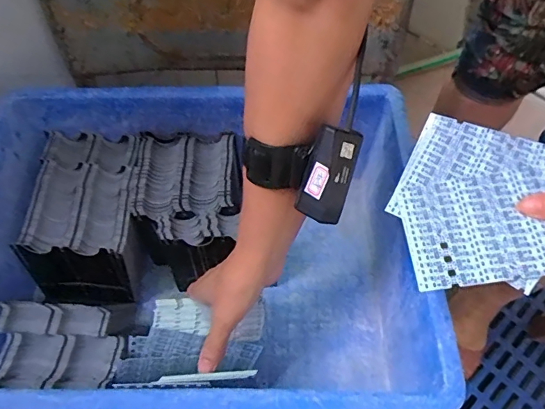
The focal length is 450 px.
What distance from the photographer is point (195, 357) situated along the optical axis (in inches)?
17.65

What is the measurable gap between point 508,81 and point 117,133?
537 mm

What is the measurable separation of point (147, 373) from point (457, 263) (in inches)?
11.75

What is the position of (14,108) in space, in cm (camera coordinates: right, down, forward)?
(-30.8, -11.4, 53.9)

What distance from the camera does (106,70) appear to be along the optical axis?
0.61m

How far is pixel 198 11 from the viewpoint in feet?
1.77

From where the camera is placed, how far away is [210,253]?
1.696 feet

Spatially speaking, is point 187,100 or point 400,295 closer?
point 400,295

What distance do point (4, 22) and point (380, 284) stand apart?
1.893ft

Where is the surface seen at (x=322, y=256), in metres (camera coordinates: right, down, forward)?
(0.065, 0.068, 0.598)

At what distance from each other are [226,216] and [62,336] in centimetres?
21.1

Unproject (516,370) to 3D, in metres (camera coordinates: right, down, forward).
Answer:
(0.438, 0.298, 0.819)

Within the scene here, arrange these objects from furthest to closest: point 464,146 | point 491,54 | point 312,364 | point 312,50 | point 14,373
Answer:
point 491,54 → point 312,364 → point 14,373 → point 464,146 → point 312,50

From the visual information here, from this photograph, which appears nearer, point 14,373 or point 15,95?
point 14,373

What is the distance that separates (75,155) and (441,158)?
0.44 m

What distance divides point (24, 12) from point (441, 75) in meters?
1.01

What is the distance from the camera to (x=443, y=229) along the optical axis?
1.150ft

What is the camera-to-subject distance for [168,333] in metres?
0.45

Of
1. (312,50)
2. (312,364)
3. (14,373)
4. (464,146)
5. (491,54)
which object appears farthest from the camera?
(491,54)

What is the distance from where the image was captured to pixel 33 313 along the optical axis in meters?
0.47

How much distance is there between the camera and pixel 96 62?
1.956 feet

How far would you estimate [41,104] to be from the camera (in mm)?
547

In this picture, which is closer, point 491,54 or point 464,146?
point 464,146
